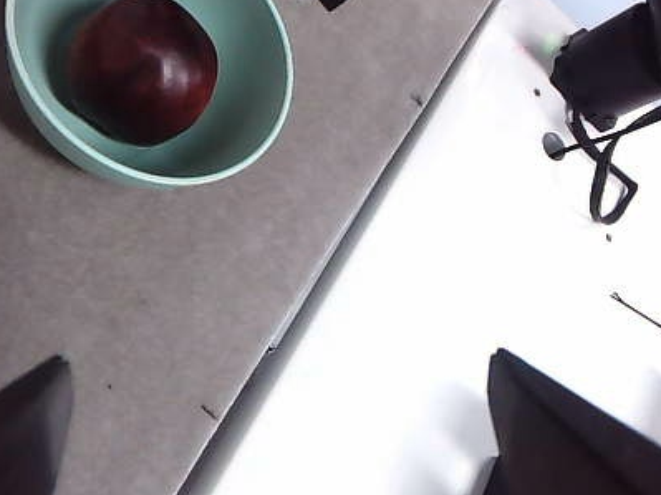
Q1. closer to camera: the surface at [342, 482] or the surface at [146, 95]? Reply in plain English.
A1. That would be the surface at [146, 95].

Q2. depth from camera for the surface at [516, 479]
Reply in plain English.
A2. About 4.5 inches.

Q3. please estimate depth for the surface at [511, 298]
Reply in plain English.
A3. I'd estimate 17.6 inches.

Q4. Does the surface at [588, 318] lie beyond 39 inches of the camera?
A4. No

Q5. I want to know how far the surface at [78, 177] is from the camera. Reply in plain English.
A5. It's roughly 12.6 inches from the lens.

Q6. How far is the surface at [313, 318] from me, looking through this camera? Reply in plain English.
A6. Roughly 14.6 inches.

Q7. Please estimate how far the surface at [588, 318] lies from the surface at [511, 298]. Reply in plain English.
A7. The distance is about 2.5 inches.

